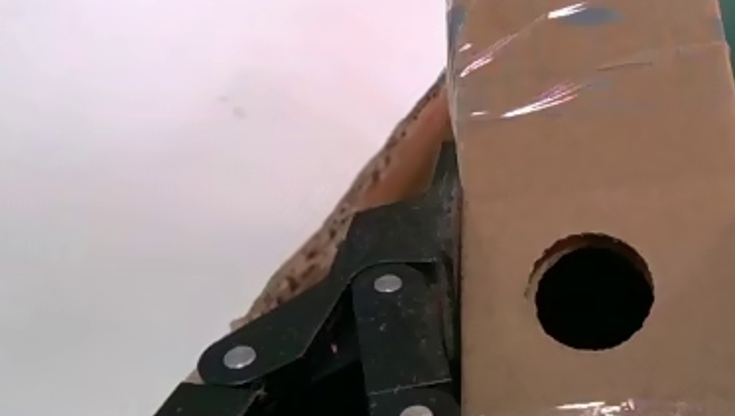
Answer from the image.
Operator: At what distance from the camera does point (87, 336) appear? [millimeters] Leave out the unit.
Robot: 542
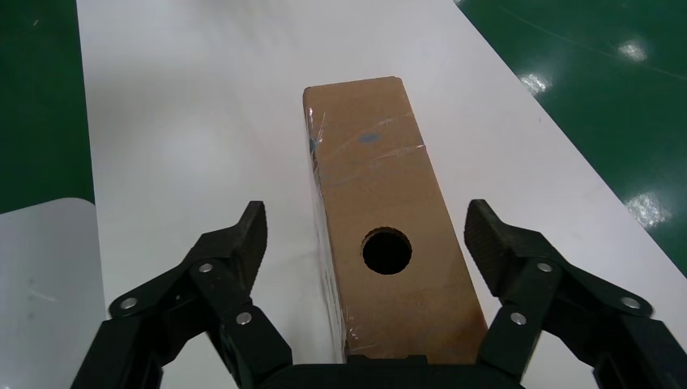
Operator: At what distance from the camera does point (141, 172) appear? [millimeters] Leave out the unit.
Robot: 424
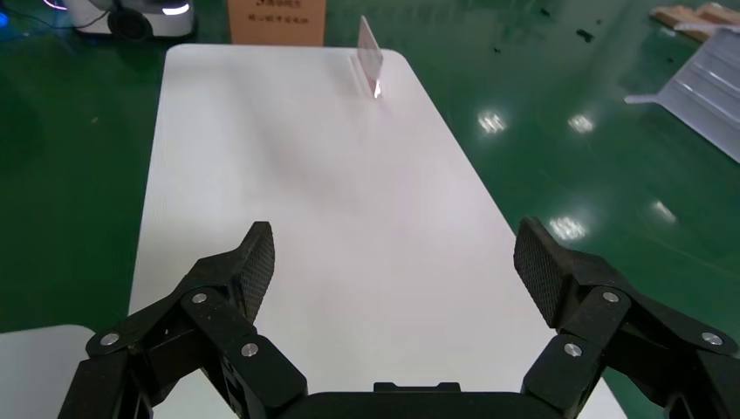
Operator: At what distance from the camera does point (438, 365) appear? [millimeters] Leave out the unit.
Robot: 421
